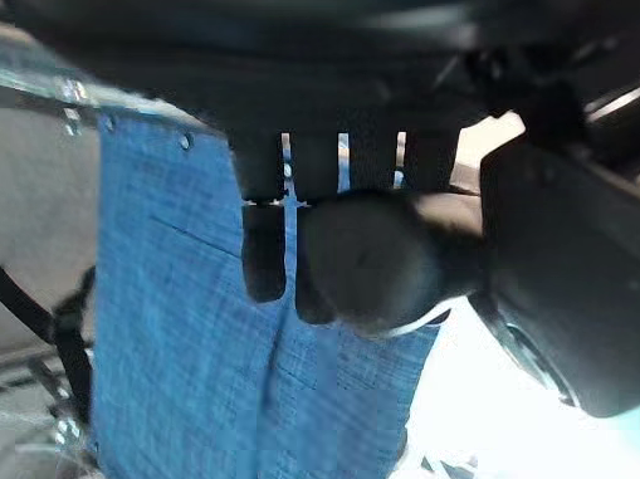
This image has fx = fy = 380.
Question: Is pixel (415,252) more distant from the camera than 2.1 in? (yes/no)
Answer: yes

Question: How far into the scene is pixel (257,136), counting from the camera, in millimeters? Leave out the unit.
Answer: 118

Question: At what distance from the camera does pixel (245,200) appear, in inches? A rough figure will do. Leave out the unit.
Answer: 6

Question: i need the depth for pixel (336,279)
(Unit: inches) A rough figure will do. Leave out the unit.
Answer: 4

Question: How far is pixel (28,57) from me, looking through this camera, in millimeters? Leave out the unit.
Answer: 236

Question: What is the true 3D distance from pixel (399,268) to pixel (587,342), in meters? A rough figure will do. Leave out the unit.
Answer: 0.04

